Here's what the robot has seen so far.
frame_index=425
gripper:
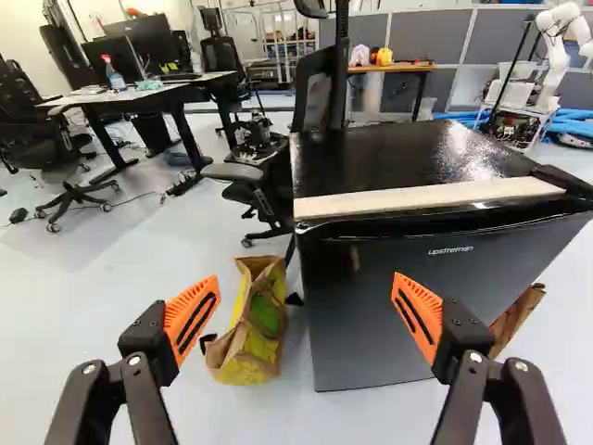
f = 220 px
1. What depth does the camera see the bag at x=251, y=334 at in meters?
0.79 meters
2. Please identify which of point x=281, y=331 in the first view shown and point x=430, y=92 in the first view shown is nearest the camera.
point x=281, y=331 in the first view shown
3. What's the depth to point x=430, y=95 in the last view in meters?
2.70 meters
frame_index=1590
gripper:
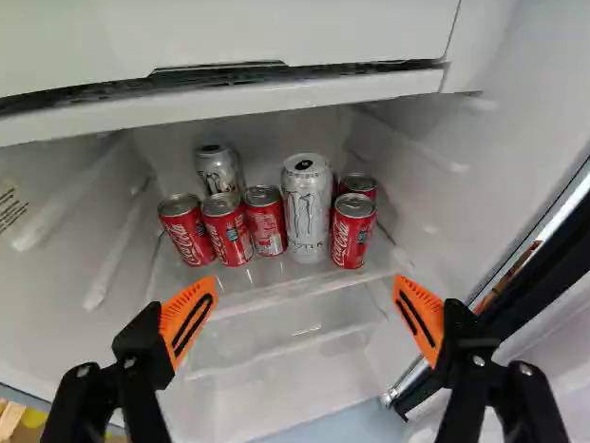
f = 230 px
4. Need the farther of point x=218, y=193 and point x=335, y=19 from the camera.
point x=218, y=193
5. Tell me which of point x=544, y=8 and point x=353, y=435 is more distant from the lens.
point x=353, y=435
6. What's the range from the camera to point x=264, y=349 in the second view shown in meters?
0.41 meters
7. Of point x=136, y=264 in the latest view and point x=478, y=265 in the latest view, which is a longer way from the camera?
point x=136, y=264 in the latest view
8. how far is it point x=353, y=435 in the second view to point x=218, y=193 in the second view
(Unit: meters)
0.59 meters
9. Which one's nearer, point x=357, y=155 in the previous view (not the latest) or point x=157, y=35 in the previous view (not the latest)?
point x=357, y=155 in the previous view (not the latest)
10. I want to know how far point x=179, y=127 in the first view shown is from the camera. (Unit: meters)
1.73 meters
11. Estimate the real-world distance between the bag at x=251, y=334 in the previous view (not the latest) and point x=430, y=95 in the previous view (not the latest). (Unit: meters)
3.30 meters
